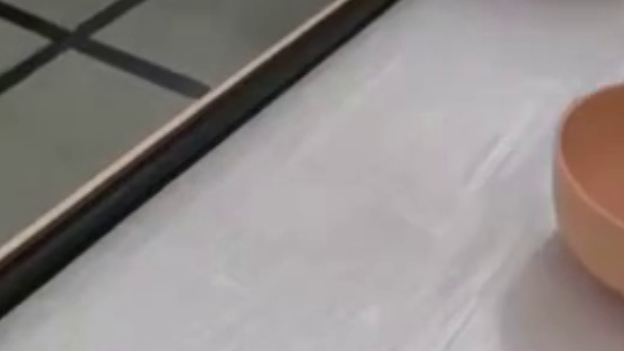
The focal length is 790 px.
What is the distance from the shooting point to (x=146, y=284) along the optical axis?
449 mm

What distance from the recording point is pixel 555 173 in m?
0.430

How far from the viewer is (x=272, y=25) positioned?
227.2 centimetres

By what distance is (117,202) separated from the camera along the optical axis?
487 mm

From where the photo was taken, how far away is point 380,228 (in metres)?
0.492

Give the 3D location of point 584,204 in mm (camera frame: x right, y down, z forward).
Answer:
(133, 16, 407)

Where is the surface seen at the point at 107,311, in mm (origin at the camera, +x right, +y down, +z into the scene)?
(-117, 77, 433)

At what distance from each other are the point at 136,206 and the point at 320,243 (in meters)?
0.121

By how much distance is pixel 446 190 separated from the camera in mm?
521

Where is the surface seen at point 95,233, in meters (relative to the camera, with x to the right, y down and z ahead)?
(-0.135, 0.036, 0.475)

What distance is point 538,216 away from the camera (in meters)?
0.505

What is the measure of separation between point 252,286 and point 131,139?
1478 mm

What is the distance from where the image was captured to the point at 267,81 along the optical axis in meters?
0.592

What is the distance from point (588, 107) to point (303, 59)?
0.229m

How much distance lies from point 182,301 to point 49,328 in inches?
3.02

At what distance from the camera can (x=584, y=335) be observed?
43.3 cm
